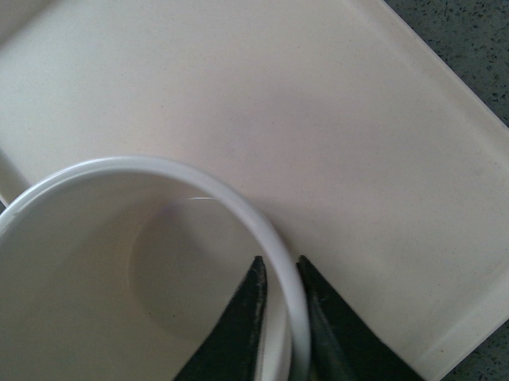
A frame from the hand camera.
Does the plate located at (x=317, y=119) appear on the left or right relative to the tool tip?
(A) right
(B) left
A
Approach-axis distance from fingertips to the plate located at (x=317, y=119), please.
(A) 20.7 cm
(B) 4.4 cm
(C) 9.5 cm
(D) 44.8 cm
C
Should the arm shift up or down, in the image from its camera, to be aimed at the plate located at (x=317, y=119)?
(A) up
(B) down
A
